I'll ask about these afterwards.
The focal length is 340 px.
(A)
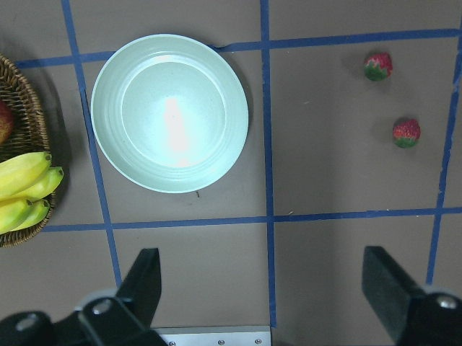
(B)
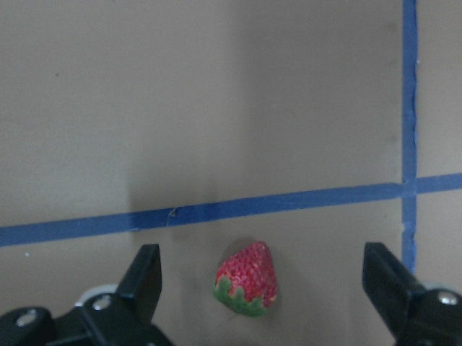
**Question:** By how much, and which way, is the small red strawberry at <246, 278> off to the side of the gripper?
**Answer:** left 0.3 inches

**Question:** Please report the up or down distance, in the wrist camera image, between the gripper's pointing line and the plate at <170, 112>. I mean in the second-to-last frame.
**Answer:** up 2.2 inches

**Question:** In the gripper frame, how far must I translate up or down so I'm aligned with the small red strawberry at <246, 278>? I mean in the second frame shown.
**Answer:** down 0.5 inches

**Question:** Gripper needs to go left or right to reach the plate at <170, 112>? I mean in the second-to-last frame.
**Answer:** left

